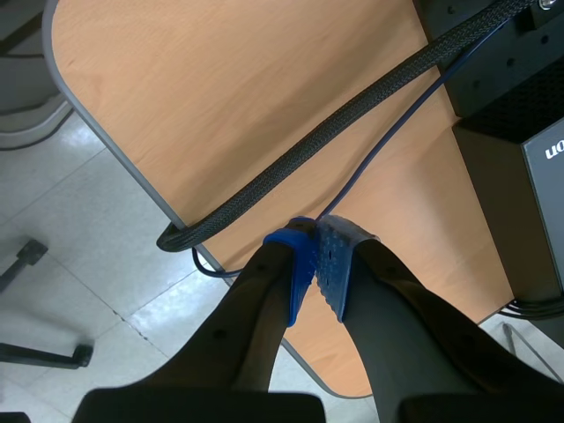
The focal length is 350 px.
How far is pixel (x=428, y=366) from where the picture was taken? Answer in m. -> About 0.067 m from the camera.
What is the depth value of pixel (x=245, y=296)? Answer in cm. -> Roughly 7.8 cm.
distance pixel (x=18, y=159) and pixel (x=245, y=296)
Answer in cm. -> approx 106.9 cm
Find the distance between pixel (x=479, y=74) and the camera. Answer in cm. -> Around 27.0 cm.
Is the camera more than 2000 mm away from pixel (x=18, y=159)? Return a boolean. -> False
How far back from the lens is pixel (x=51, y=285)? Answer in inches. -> 40.7 in or so.
